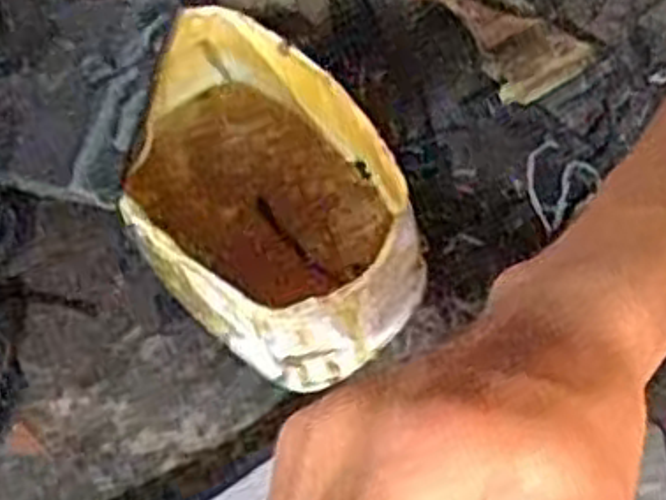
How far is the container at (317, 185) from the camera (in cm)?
59.5
